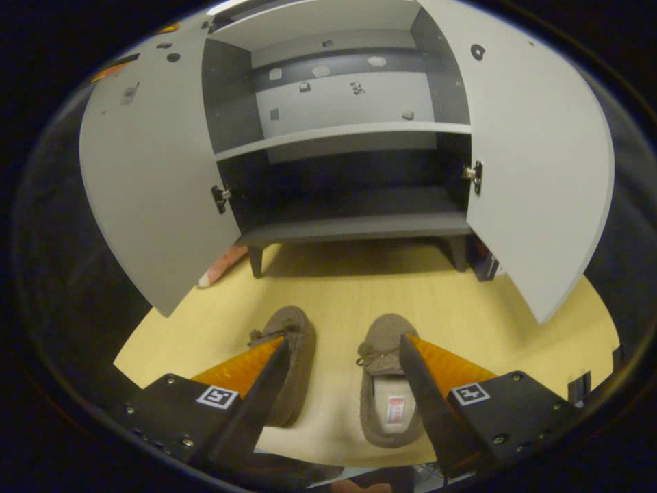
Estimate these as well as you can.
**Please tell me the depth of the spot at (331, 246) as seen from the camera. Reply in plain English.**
The spot at (331, 246) sits about 24 in away.

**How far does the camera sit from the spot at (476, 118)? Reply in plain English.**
Around 9 in.

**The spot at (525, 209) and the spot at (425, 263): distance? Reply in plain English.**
About 12 in, straight-line.

